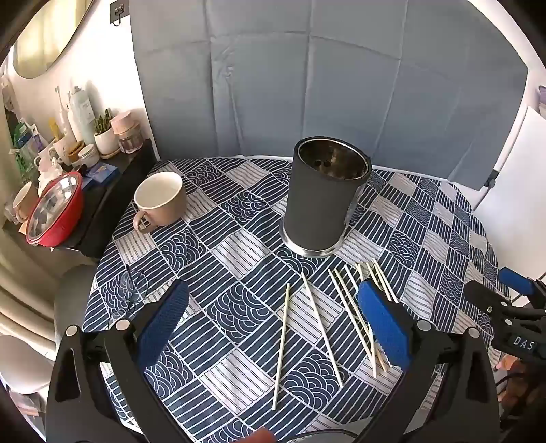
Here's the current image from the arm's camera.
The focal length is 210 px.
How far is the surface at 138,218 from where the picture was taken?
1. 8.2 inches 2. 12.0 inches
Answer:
2
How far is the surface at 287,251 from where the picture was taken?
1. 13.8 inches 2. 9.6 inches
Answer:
1
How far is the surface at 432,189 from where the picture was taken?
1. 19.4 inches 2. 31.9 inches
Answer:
1
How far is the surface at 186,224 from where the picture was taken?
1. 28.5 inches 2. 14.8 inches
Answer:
2
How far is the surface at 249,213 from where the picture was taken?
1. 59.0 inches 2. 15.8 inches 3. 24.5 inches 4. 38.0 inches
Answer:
2
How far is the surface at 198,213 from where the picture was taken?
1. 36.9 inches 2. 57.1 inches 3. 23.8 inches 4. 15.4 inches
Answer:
4
